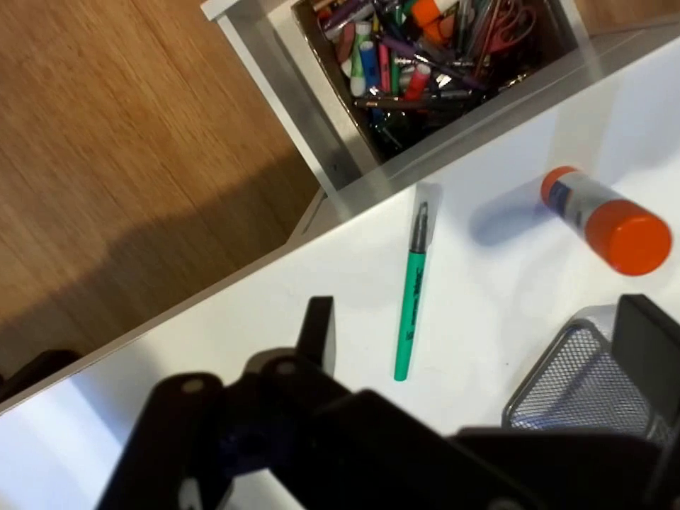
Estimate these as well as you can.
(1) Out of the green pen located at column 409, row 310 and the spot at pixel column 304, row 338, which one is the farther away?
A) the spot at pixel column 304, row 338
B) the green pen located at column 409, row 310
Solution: B
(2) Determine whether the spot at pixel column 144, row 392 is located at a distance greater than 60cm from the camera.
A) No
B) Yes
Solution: A
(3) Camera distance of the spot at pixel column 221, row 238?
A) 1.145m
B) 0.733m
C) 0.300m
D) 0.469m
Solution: A
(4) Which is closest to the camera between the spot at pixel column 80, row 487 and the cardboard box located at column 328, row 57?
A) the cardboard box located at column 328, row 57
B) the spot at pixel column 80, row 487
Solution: B
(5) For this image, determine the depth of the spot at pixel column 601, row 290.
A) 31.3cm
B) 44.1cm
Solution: A
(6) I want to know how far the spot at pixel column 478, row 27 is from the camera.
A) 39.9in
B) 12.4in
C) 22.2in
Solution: C
